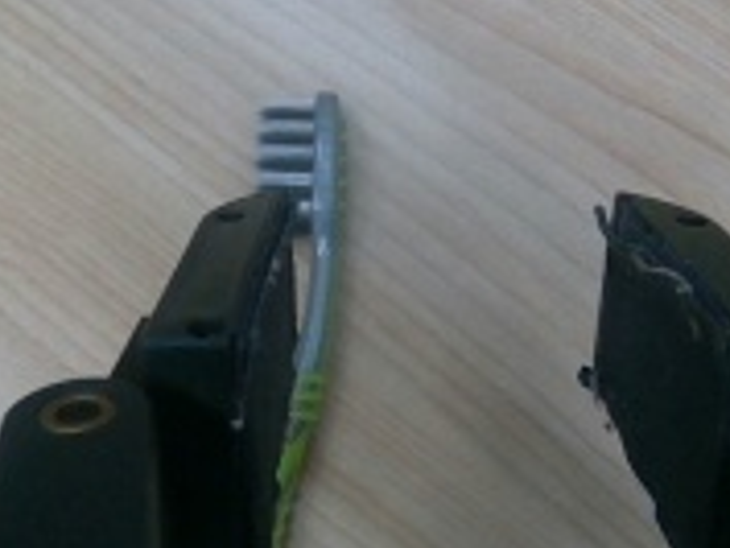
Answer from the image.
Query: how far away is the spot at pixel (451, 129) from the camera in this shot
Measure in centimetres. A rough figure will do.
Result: 19 cm.
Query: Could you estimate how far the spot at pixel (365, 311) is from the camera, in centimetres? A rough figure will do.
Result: Roughly 18 cm from the viewpoint.
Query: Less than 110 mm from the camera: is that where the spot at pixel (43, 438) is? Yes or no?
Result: Yes
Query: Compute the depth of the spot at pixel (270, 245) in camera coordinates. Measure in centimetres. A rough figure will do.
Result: 9 cm or so.
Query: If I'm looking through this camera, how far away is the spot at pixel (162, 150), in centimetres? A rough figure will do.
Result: The depth is 18 cm.
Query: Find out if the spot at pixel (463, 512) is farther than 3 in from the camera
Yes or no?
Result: Yes
